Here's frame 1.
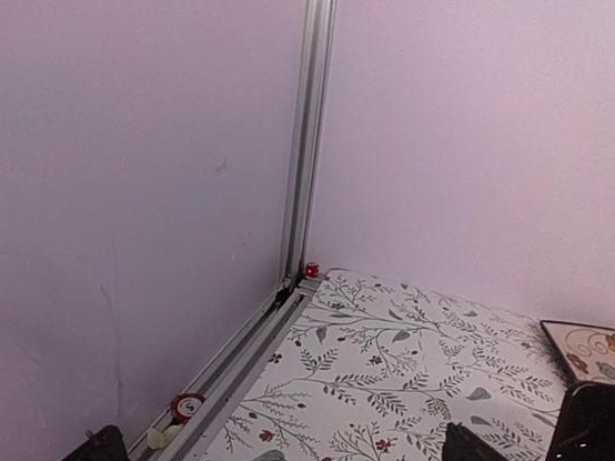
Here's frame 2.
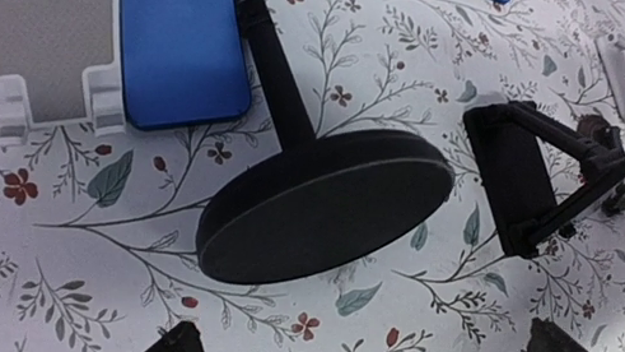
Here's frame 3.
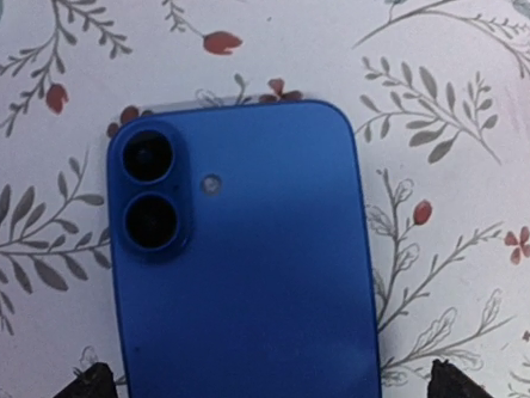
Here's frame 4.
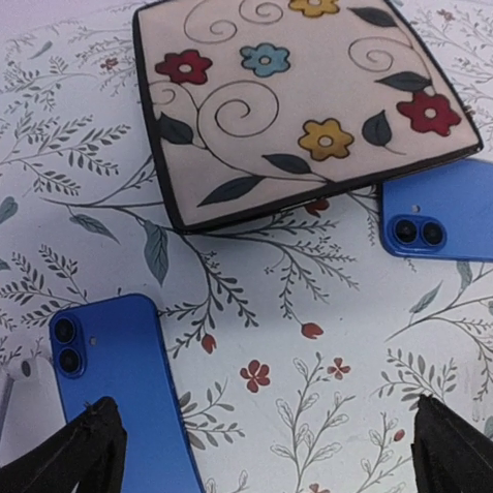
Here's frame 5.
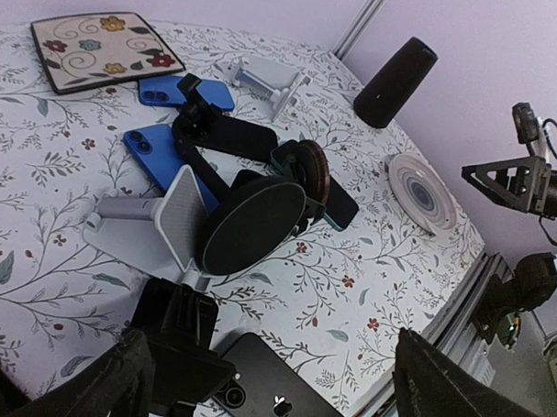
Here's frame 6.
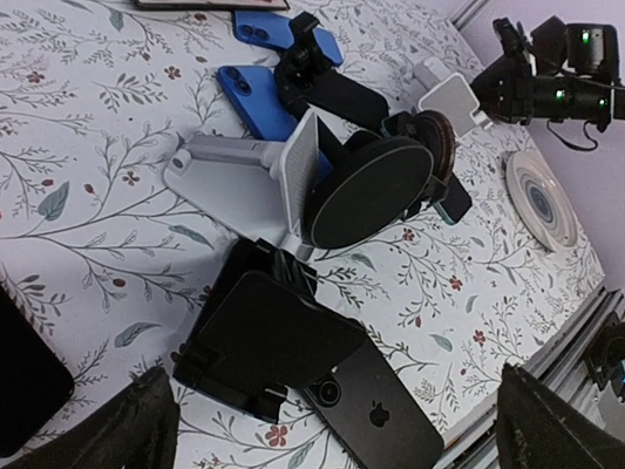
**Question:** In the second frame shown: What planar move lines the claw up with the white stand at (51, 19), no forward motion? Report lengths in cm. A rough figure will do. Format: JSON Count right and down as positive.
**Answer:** {"right_cm": -13, "down_cm": -7}

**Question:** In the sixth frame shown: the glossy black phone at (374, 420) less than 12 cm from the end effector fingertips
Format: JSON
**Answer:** {"value": false}

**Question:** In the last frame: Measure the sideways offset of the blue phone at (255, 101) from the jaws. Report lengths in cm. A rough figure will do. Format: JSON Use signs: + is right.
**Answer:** {"right_cm": -8}

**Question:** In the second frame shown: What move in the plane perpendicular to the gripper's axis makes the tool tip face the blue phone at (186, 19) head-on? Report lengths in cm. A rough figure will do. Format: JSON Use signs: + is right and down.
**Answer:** {"right_cm": -11, "down_cm": -4}

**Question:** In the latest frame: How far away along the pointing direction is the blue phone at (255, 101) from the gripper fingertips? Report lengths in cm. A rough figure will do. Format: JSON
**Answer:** {"value_cm": 30}

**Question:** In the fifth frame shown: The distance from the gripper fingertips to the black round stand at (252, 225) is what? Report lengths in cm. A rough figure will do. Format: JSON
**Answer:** {"value_cm": 17}

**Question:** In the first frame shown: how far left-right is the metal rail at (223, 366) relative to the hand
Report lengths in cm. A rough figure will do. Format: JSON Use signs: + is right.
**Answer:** {"right_cm": -7}

